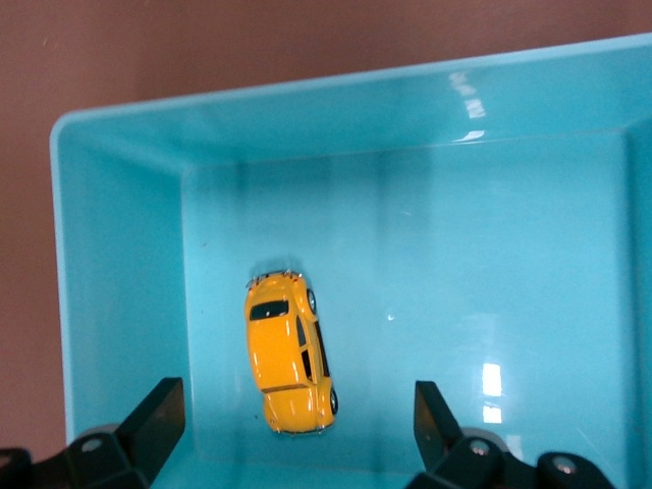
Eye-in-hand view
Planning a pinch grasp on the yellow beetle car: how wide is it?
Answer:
0.047 metres
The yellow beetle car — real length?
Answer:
0.101 metres
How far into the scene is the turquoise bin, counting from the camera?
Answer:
0.242 metres
